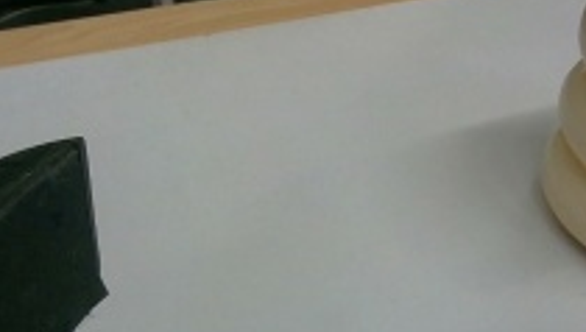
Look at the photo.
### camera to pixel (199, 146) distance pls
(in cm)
30.3 centimetres

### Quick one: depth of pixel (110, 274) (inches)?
9.5 inches

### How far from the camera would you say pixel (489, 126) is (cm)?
31.1 centimetres

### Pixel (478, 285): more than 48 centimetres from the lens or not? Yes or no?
No

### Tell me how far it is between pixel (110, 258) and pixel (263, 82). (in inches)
5.6 inches

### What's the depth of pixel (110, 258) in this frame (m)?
0.248 metres

